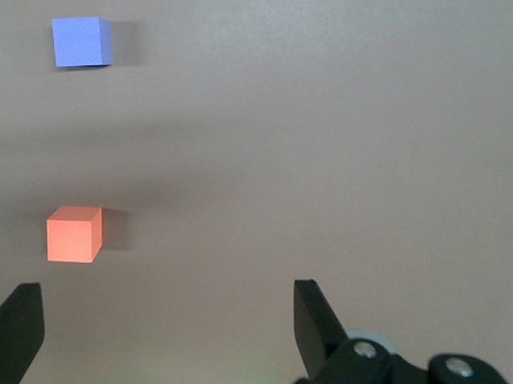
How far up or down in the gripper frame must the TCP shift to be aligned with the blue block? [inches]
Up: 5.3 in.
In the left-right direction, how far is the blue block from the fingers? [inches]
Left: 5.1 in.
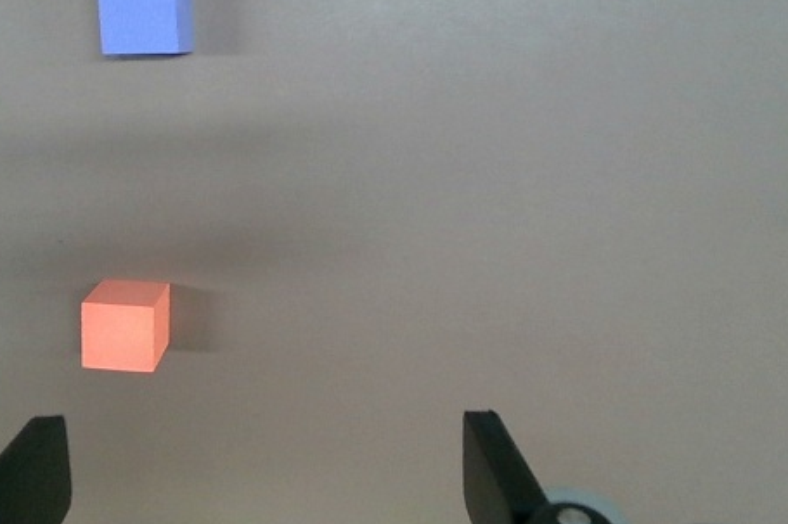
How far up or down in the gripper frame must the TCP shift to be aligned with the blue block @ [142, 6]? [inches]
Up: 6.0 in.
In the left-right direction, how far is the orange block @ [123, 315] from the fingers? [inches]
Left: 5.6 in.
